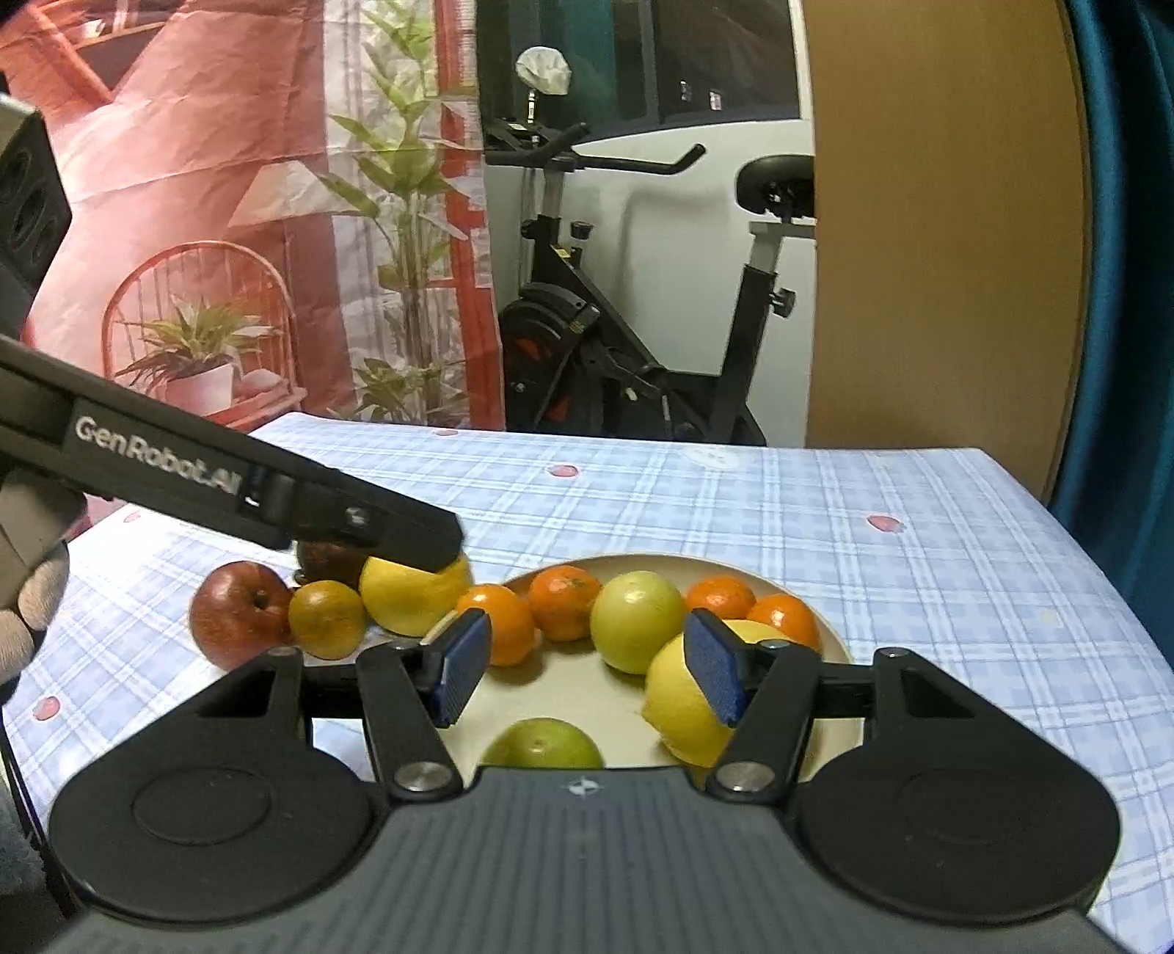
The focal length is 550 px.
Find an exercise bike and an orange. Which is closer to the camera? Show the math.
Exercise bike: pixel (580, 372), depth: about 132.5 cm
Orange: pixel (564, 594), depth: about 26.4 cm
Compare the depths: 26.4 < 132.5
Closer to the camera: orange
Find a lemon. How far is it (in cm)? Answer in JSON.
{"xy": [405, 601], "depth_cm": 26.3}
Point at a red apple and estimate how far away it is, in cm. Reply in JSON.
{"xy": [238, 614], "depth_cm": 23.4}
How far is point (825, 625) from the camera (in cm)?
23.3
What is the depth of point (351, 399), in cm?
111.6
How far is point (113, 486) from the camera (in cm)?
7.0
